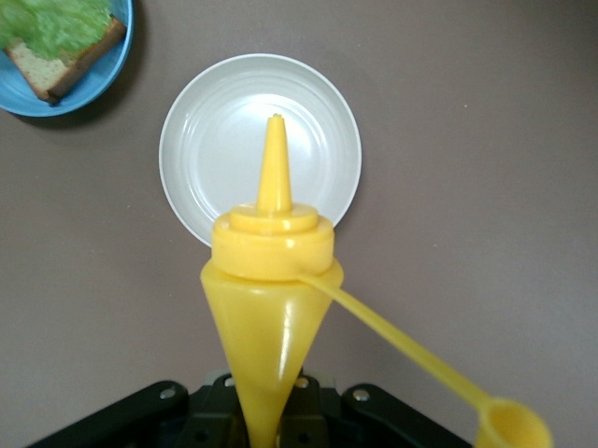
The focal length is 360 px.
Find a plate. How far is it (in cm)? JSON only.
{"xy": [212, 137], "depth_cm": 37.1}
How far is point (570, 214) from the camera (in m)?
0.35
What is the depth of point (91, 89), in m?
0.38
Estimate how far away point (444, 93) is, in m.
0.36
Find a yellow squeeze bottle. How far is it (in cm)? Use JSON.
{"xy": [271, 242], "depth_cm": 10.2}
